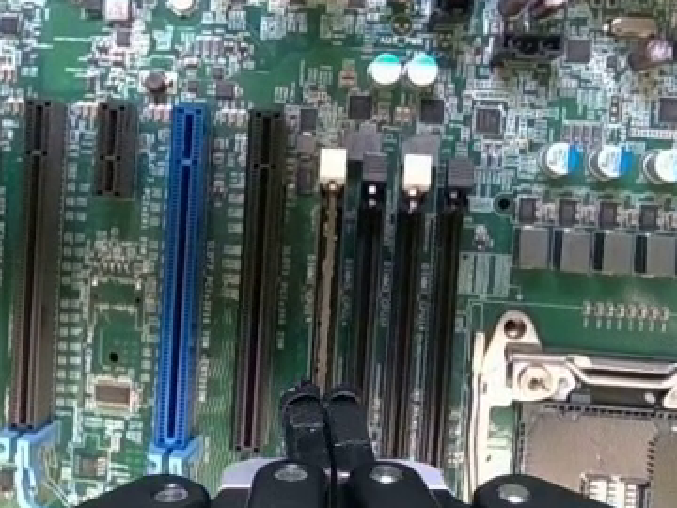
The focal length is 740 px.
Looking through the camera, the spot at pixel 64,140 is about 19.7 cm away.
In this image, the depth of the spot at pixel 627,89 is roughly 19.7 cm.
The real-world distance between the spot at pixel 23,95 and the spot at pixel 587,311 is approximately 16.3 cm.
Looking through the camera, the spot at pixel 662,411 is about 20.0 cm away.
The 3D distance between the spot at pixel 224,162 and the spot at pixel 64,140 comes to 4.5 cm.
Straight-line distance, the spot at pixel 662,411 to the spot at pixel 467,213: 7.0 cm.
